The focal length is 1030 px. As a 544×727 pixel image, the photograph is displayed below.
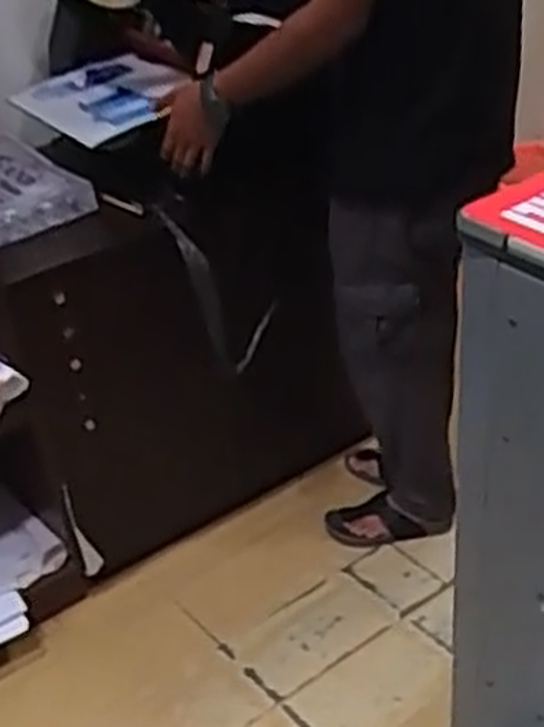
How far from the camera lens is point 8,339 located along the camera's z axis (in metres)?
1.855

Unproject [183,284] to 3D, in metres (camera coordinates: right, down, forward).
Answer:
(-0.150, -0.132, 1.793)

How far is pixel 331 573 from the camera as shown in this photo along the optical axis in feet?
6.828

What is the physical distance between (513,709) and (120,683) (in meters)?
0.889

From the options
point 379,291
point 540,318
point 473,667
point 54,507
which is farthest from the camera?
point 54,507

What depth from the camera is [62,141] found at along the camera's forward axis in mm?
1911

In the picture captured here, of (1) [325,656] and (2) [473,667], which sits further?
(1) [325,656]

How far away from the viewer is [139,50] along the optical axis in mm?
1997

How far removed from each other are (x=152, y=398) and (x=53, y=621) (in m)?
0.533

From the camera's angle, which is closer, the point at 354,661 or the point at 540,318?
the point at 540,318

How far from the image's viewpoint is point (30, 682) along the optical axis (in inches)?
75.55

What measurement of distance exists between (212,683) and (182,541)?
428mm

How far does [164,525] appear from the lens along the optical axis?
7.036 ft

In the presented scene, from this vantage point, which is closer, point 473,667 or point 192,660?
point 473,667

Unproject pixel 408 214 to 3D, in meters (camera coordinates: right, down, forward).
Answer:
(0.212, -0.229, 1.628)

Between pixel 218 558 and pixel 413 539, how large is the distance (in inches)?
16.21

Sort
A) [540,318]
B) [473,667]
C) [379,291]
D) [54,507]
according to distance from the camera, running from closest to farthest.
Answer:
[540,318], [473,667], [379,291], [54,507]

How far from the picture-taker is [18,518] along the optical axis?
204.3cm

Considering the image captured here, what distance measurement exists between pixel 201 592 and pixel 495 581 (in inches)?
38.67

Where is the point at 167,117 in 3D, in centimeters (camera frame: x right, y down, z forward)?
(-17.5, -40.8, 180.1)

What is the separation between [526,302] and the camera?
3.069ft

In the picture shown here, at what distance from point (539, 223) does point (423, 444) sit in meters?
1.192

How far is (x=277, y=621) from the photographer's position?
1945 mm
